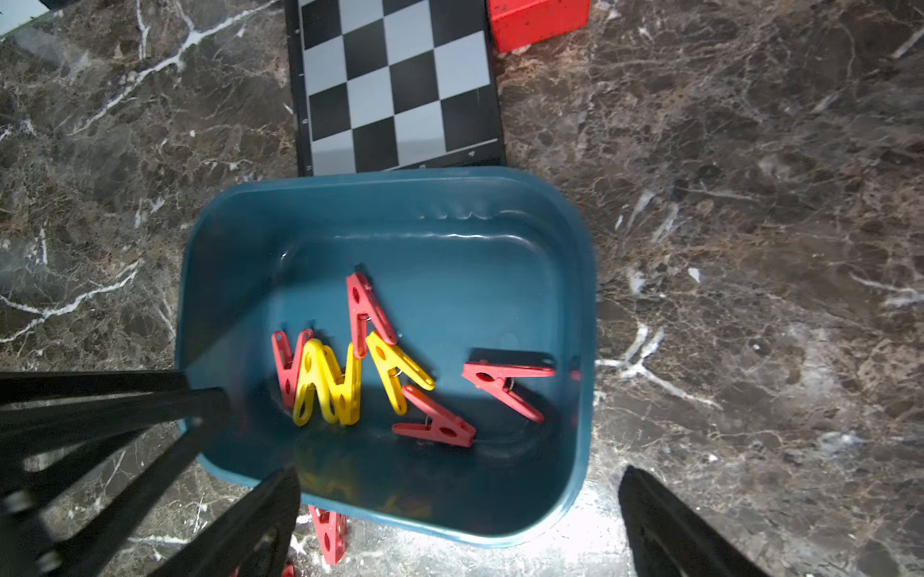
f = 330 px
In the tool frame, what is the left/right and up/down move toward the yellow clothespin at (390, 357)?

4.7 centimetres left / 4.6 centimetres down.

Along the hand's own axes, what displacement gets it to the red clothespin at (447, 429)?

0.7 centimetres left / 8.1 centimetres down / 9.2 centimetres forward.

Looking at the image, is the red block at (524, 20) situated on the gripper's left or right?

Right.

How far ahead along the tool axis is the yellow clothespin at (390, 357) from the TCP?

11.8 centimetres.

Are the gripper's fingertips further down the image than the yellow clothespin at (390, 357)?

Yes.

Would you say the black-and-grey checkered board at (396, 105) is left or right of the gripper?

Left.

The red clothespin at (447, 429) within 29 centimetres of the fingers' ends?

Yes.

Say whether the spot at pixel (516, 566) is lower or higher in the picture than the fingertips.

Lower.

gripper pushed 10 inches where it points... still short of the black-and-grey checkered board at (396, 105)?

No.

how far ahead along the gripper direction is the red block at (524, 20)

18.7 centimetres.

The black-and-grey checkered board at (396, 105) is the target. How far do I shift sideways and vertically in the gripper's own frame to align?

4.1 centimetres left / 9.7 centimetres up.

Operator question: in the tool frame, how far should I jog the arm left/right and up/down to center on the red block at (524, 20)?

4.0 centimetres right / 14.0 centimetres up.

